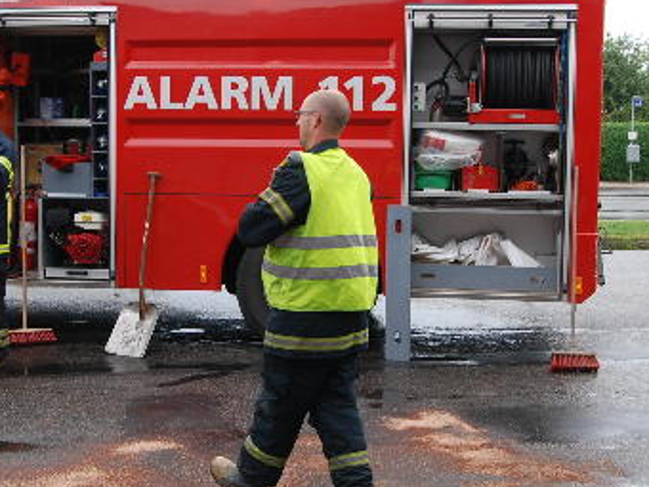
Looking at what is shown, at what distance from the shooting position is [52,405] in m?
7.29

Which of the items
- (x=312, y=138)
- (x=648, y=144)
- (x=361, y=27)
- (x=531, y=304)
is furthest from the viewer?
(x=648, y=144)

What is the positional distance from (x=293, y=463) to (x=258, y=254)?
3.24 meters

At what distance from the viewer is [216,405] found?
7375 mm

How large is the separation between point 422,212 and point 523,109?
1058 mm

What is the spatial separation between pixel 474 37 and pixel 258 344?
286 cm

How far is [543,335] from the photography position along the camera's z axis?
10.3 meters

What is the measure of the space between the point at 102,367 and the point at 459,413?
8.70 ft

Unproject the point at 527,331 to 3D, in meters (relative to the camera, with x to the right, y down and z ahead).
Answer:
(1.71, 0.74, 10.42)

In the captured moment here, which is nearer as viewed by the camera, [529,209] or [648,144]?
[529,209]

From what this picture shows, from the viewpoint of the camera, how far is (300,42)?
9120 millimetres

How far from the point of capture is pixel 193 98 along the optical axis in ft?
30.1

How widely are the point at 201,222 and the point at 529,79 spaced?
266 cm

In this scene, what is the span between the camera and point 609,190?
39.7 metres

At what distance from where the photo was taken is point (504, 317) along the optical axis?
438 inches

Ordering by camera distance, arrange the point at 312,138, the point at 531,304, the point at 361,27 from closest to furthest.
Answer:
the point at 312,138, the point at 361,27, the point at 531,304

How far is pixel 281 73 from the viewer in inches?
359

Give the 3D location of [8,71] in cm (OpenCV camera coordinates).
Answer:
(-248, -135, 972)

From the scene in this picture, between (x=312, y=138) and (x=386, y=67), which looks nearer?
(x=312, y=138)

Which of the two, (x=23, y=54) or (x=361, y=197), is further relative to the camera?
(x=23, y=54)

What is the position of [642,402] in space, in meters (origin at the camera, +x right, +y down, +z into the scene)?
(1.96, 0.98, 7.63)

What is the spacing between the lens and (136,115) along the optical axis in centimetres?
927

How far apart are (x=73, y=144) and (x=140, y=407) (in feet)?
10.9
